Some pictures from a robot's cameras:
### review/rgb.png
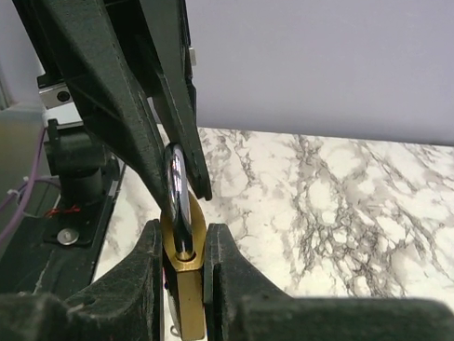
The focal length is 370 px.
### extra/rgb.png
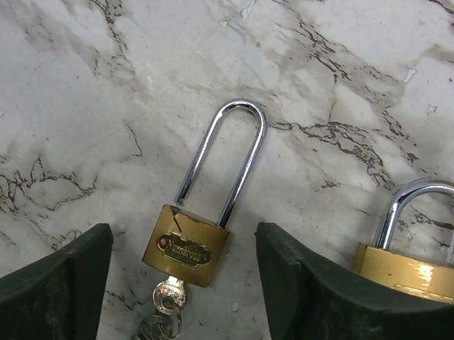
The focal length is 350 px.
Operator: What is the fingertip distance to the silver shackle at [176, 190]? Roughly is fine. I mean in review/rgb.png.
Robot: 0.03 m
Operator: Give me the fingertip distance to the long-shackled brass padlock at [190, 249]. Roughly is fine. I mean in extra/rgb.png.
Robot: 0.01 m
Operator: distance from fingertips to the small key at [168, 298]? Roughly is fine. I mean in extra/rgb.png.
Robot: 0.03 m
